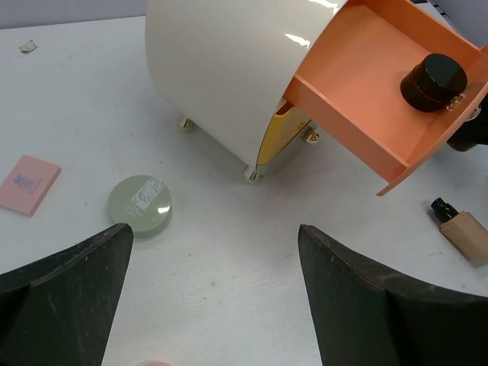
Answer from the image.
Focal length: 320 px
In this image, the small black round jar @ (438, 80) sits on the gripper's right.
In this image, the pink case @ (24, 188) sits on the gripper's left.
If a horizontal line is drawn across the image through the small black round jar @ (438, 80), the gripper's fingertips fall below it.
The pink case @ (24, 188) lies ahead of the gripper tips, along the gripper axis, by 17.4 centimetres.
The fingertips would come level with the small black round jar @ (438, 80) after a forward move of 17.8 centimetres.
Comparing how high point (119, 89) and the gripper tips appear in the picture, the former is higher.
